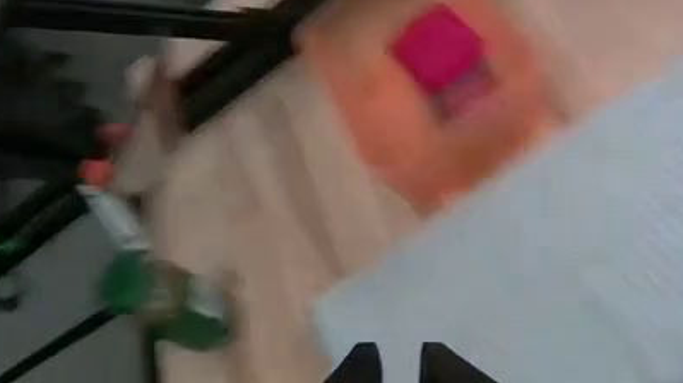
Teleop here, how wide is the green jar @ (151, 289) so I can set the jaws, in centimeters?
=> 5.1 centimeters
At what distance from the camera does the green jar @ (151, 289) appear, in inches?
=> 15.0 inches
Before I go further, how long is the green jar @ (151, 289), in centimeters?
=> 10.6 centimeters
